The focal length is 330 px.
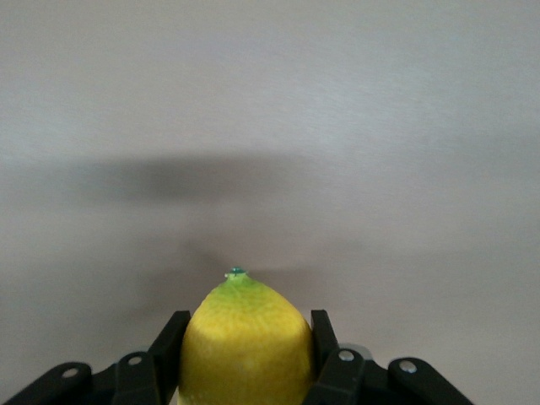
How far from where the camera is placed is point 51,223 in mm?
218

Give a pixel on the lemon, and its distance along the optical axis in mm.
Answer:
[245,342], 116 mm

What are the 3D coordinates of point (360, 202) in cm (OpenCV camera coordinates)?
(5.8, -0.1, 21.5)

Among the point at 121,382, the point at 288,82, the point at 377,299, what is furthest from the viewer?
the point at 377,299

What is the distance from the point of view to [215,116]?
0.675 feet

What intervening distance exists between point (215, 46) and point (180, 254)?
135mm

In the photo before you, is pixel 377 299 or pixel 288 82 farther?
pixel 377 299

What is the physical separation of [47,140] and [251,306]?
17.8cm

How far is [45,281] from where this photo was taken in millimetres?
226

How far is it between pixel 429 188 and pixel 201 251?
0.157 metres

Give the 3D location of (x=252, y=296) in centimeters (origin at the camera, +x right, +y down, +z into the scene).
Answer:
(-0.8, 3.9, 13.7)

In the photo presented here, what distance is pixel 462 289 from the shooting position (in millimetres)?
225

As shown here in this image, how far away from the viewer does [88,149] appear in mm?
210

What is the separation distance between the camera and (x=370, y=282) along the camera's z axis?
0.736ft

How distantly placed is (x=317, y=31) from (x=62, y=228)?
209 mm

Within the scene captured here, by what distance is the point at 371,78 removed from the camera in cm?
20.1

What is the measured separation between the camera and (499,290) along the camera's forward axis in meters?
0.225

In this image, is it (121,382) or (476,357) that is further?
(476,357)
